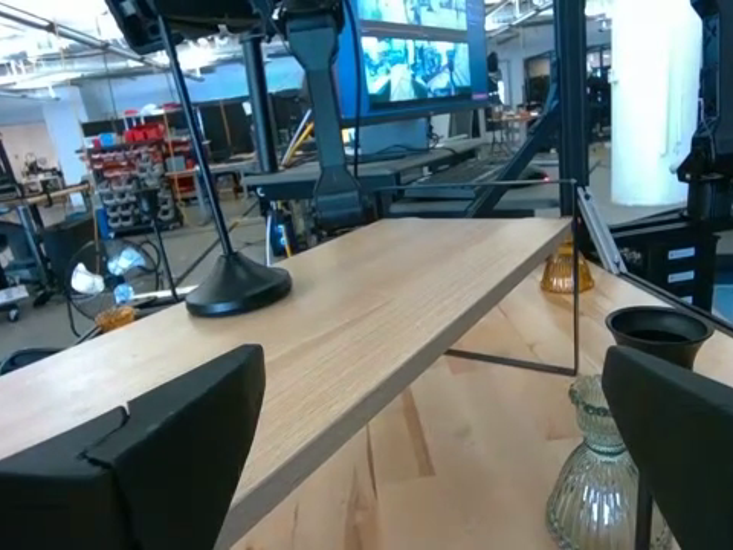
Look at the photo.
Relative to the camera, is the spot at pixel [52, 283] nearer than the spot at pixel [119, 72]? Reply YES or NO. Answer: YES
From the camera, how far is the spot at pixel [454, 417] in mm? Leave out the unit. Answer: 410
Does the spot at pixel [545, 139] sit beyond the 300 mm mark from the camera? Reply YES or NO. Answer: YES
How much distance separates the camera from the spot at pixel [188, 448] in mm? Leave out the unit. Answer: 76
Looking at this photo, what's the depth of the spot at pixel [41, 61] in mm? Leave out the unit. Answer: 3704
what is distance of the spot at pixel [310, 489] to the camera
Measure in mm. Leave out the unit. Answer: 353
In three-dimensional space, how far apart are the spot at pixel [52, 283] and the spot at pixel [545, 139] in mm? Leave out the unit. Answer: 3365
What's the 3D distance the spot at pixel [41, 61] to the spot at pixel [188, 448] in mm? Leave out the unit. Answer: 4591
